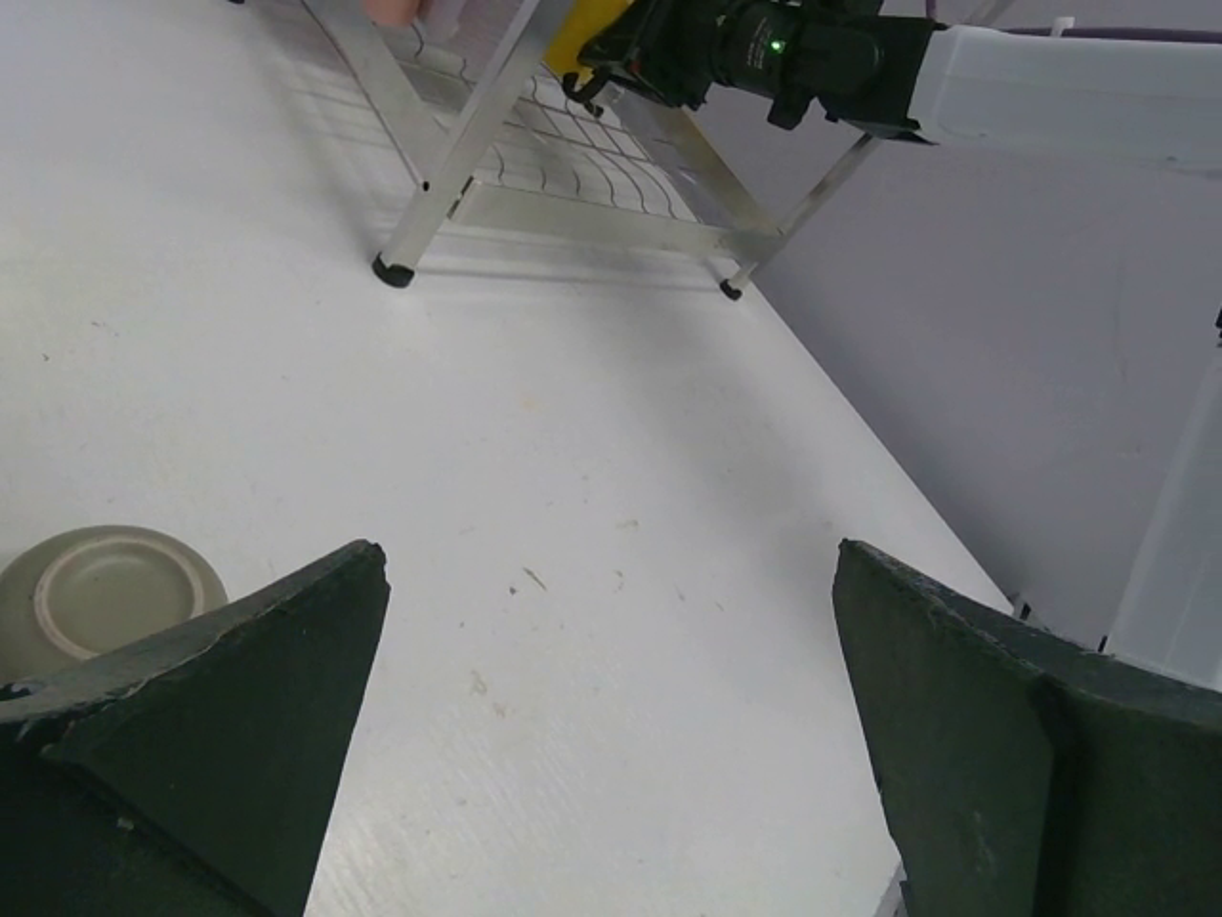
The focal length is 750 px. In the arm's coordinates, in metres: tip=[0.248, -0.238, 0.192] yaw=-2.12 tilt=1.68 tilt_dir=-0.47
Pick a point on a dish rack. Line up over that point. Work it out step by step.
Dish rack: at (451, 132)
Where the gripper would land: (309, 832)
Gap right in the image ≈ -0.060 m (measured parallel to the ground, though from here the point appears right of the landing spot)
Gap up in the image ≈ 0.301 m
Image right, in the arm's axes = (cos(yaw), sin(yaw)) = (cos(-2.12), sin(-2.12)) = (-0.522, -0.853)
Image up, in the arm's axes = (-sin(yaw), cos(yaw)) = (0.853, -0.522)
Move = gap right * image right + gap up * image up = -0.060 * (-0.522, -0.853) + 0.301 * (0.853, -0.522) = (0.288, -0.106) m
New position = tip + move = (0.248, -0.238) + (0.288, -0.106) = (0.536, -0.344) m
Distance to move = sqrt(0.288^2 + (-0.106)^2) = 0.307 m
Lined up before moving (within 0.02 m)? 0.307 >= 0.02, so no
